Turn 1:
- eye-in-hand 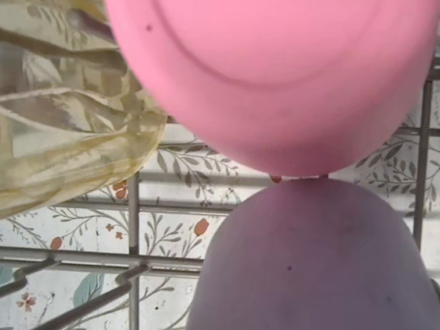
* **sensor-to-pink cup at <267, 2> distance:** 6.5 centimeters
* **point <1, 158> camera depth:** 11.6 centimeters
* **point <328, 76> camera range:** 6.4 centimeters
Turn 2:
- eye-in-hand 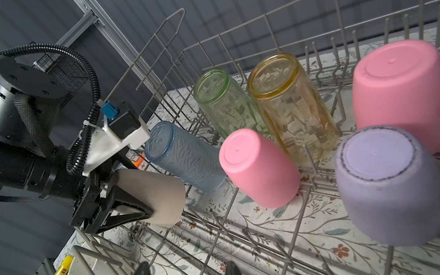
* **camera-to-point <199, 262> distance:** 36.3 centimeters
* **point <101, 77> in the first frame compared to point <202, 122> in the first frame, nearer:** Point <202, 122> in the first frame
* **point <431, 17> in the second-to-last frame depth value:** 6.0 centimeters
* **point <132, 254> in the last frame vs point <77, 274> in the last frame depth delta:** 6.8 centimeters
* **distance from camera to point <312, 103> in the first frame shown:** 6.6 centimeters
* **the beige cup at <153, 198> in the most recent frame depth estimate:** 30.0 centimeters
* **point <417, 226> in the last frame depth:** 20.4 centimeters
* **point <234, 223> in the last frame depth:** 38.2 centimeters
